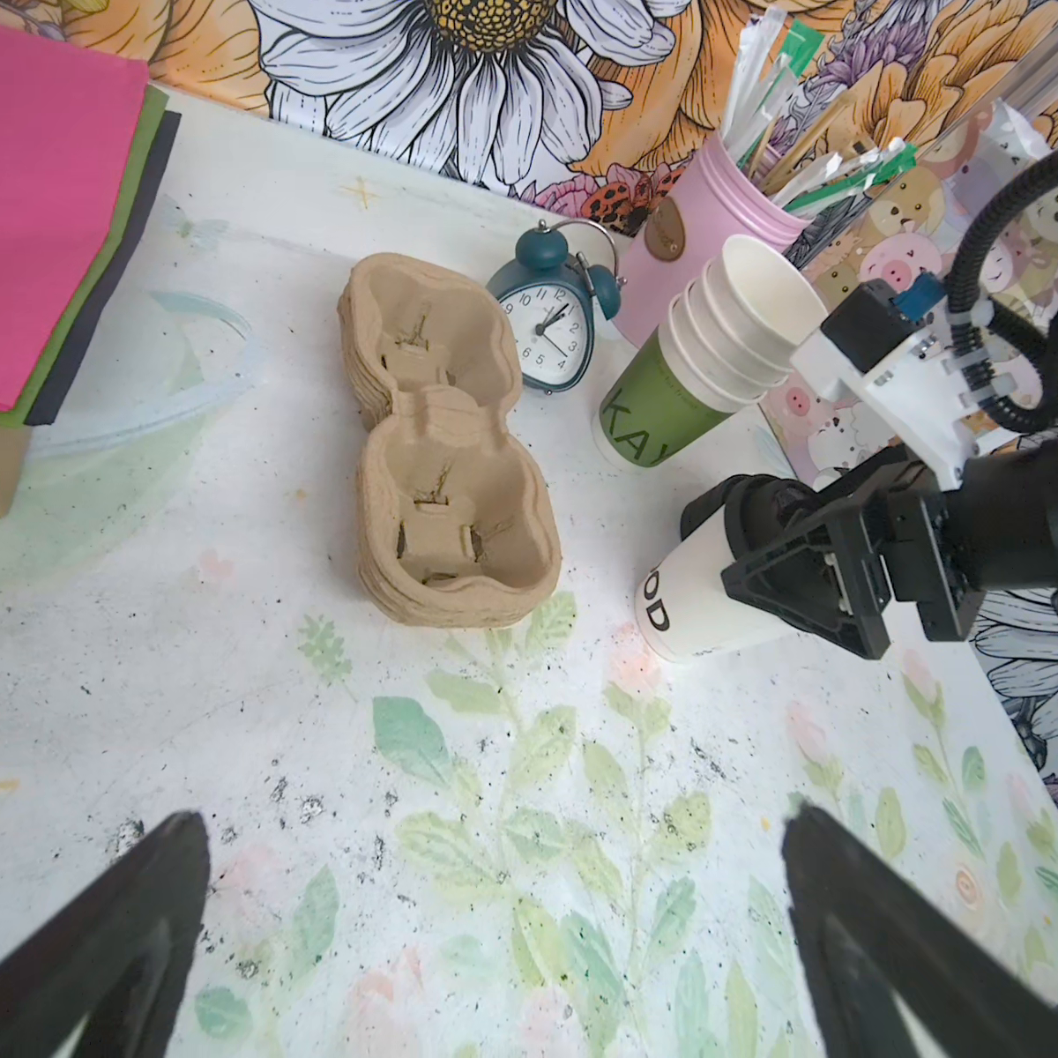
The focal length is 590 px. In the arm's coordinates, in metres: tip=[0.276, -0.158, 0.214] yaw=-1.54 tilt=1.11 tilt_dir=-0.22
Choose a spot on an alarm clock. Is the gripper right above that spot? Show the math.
Alarm clock: pixel (547, 288)
Going straight down, the gripper lands at: (271, 903)
Offset right in the image ≈ 0.102 m
Offset up in the image ≈ 0.336 m
Image right, in the arm's axes = (cos(yaw), sin(yaw)) = (cos(-1.54), sin(-1.54)) = (0.031, -1.000)
Image up, in the arm's axes = (-sin(yaw), cos(yaw)) = (1.000, 0.031)
Move = offset right × image right + offset up × image up = 0.102 × (0.031, -1.000) + 0.336 × (1.000, 0.031) = (0.339, -0.092) m
New position = tip + move = (0.276, -0.158) + (0.339, -0.092) = (0.615, -0.250) m
Distance to move = √(0.339² + (-0.092)²) = 0.351 m
Lined up (within 0.02 m)? 0.351 ≥ 0.02, so no
